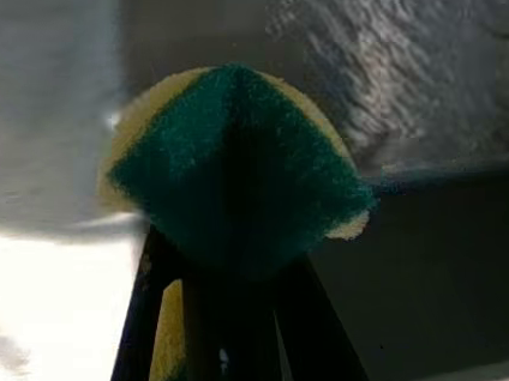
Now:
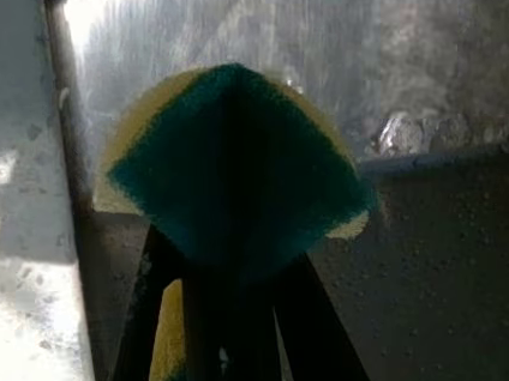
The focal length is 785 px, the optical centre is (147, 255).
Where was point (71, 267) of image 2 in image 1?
[116, 215]
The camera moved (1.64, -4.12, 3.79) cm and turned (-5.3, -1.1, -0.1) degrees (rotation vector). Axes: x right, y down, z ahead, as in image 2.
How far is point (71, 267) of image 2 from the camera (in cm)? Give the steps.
In image 1: (116, 215)
Lens distortion: small
Corrected for the turn = (116, 215) rotated by (5.3, 1.1, 0.1) degrees = (131, 142)
Disparity in y = 142 − 267 = -125 px
Pixels from centre = 142 − 255 = -113 px
Depth = (focal length × move down − pixels from centre × move ahead) / disparity = (785 × (-4.12) − (-113) × 3.79) / (-125) = (-3234.2 − (-428.27)) / (-125) = -2805.93 / (-125) = 22.4 cm
